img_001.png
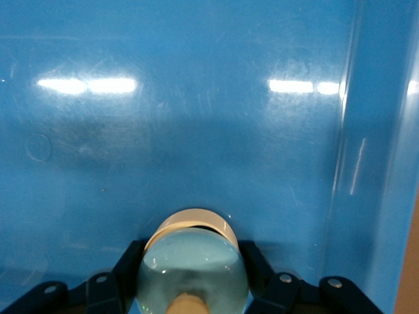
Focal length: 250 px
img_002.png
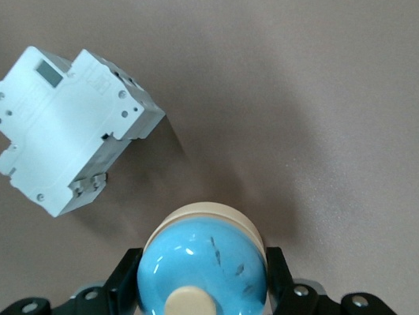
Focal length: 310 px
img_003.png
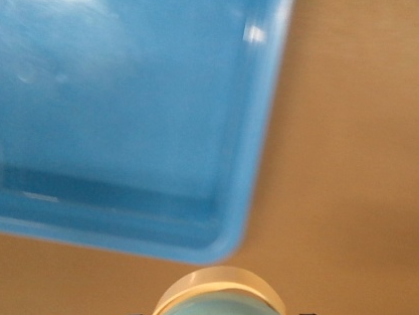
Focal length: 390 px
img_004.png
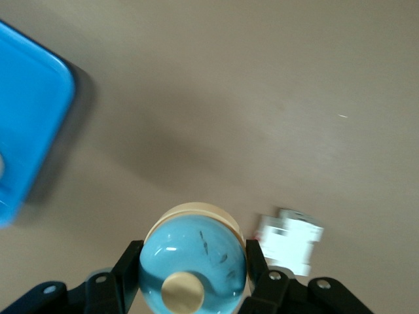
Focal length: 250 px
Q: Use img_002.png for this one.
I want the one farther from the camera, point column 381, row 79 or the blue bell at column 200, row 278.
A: point column 381, row 79
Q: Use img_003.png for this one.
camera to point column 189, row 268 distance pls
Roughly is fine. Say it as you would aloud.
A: three hundred seventy-two millimetres
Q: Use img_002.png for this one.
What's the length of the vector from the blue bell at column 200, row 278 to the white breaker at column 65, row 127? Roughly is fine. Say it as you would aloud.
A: ninety-six millimetres
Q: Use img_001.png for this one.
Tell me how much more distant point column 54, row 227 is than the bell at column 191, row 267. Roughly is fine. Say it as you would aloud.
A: forty-one millimetres
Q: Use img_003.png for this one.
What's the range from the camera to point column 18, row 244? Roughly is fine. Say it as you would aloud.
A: three hundred seventy-nine millimetres
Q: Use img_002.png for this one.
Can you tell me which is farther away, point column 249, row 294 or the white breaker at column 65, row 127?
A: the white breaker at column 65, row 127
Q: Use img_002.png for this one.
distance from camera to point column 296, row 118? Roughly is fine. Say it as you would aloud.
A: one hundred sixty-eight millimetres
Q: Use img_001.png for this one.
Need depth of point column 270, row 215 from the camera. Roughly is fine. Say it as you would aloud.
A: one hundred forty-six millimetres
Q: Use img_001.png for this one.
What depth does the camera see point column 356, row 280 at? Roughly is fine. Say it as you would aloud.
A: one hundred twenty-four millimetres
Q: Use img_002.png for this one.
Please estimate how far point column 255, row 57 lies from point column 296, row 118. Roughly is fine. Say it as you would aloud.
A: forty-two millimetres
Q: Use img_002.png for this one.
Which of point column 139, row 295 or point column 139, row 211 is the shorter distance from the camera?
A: point column 139, row 295
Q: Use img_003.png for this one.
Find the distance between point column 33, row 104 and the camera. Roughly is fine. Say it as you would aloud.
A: three hundred forty millimetres
